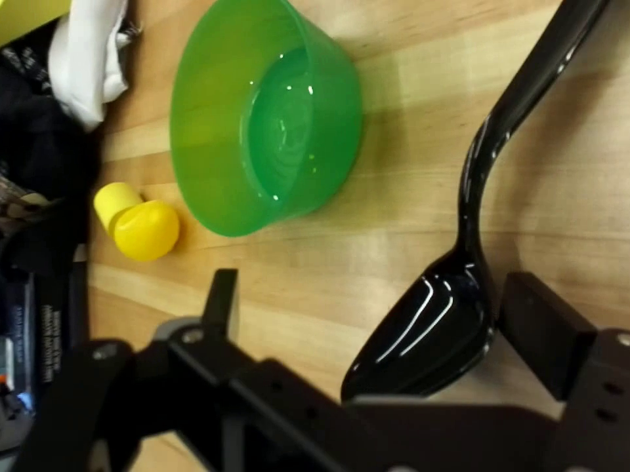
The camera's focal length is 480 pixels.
Of pixel (94,254) and pixel (349,186), the camera is farther from pixel (94,254).
The distance from the camera to pixel (214,183) is 0.278 metres.
The depth offset of pixel (241,198) relative to pixel (381,109) is 0.046 metres.
Measured from the camera, pixel (300,151) is 0.265 metres away.
The range from the camera to pixel (557,261) is 0.178 metres.
